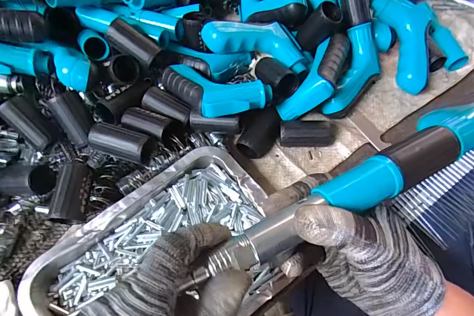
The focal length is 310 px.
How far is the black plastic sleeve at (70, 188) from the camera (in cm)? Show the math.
Opposite edges: (76, 160), (66, 223)
Actual span ≈ 7.0 cm
Apparent span = √((76 − 66)² + (223 − 160)²) = 64 px
Depth = focal length × actual span ÷ apparent span = 310 × 7.0 ÷ 64 = 33.9 cm
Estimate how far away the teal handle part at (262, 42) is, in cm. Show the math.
Opposite edges: (200, 34), (307, 61)
Actual span ≈ 14.7 cm
Apparent span = √((307 − 200)² + (61 − 34)²) = 110 px
Depth = focal length × actual span ÷ apparent span = 310 × 14.7 ÷ 110 = 41.4 cm
